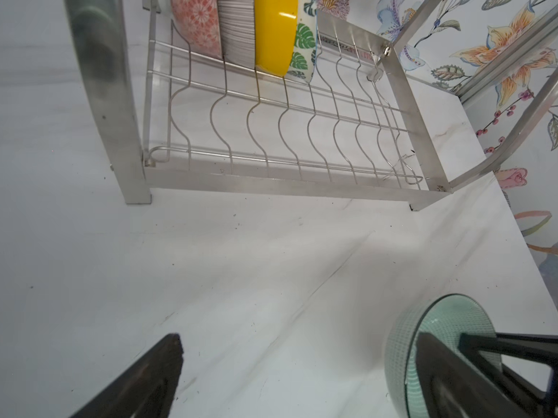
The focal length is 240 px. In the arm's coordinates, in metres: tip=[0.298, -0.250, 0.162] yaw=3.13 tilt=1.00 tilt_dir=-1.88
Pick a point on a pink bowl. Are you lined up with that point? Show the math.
Pink bowl: at (196, 17)
Where the gripper would land if lowered vertically: (231, 345)
Gap right in the picture: about -0.079 m
Gap up in the picture: about 0.256 m
Picture right, in the arm's axes = (cos(yaw), sin(yaw)) = (cos(3.13), sin(3.13)) = (-1.000, 0.012)
Picture up, in the arm's axes = (-sin(yaw), cos(yaw)) = (-0.012, -1.000)
Move = gap right * picture right + gap up * picture up = -0.079 * (-1.000, 0.012) + 0.256 * (-0.012, -1.000) = (0.076, -0.257) m
Goal = tip + move = (0.298, -0.250) + (0.076, -0.257) = (0.374, -0.507) m
Distance to move = sqrt(0.076^2 + (-0.257)^2) = 0.268 m
Lined up (within 0.02 m)? 0.268 >= 0.02, so no
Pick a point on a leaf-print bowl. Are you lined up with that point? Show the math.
Leaf-print bowl: at (301, 66)
Where the gripper would land if lowered vertically: (231, 345)
Gap right in the picture: about 0.035 m
Gap up in the picture: about 0.274 m
Picture right, in the arm's axes = (cos(yaw), sin(yaw)) = (cos(3.13), sin(3.13)) = (-1.000, 0.012)
Picture up, in the arm's axes = (-sin(yaw), cos(yaw)) = (-0.012, -1.000)
Move = gap right * picture right + gap up * picture up = 0.035 * (-1.000, 0.012) + 0.274 * (-0.012, -1.000) = (-0.038, -0.274) m
Goal = tip + move = (0.298, -0.250) + (-0.038, -0.274) = (0.260, -0.524) m
Distance to move = sqrt((-0.038)^2 + (-0.274)^2) = 0.277 m
Lined up (within 0.02 m)? 0.277 >= 0.02, so no
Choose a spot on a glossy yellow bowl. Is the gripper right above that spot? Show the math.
Glossy yellow bowl: at (270, 55)
Where the gripper would land if lowered vertically: (231, 345)
Gap right in the picture: about -0.003 m
Gap up in the picture: about 0.270 m
Picture right, in the arm's axes = (cos(yaw), sin(yaw)) = (cos(3.13), sin(3.13)) = (-1.000, 0.012)
Picture up, in the arm's axes = (-sin(yaw), cos(yaw)) = (-0.012, -1.000)
Move = gap right * picture right + gap up * picture up = -0.003 * (-1.000, 0.012) + 0.270 * (-0.012, -1.000) = (0.000, -0.270) m
Goal = tip + move = (0.298, -0.250) + (0.000, -0.270) = (0.298, -0.520) m
Distance to move = sqrt(0.000^2 + (-0.270)^2) = 0.270 m
Lined up (within 0.02 m)? 0.270 >= 0.02, so no
